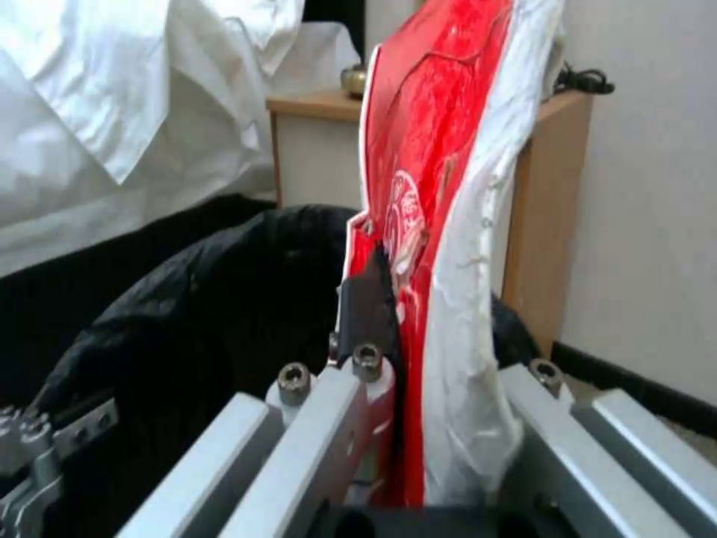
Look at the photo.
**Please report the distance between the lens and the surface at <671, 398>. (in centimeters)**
67.0

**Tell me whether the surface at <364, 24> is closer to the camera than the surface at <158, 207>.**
No.

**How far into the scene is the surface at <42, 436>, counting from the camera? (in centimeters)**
14.4

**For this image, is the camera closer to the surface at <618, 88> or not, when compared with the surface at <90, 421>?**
No.

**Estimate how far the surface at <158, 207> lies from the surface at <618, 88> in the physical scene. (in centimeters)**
73.4

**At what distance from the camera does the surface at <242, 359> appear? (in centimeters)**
23.2

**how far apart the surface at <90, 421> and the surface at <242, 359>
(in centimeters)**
8.3

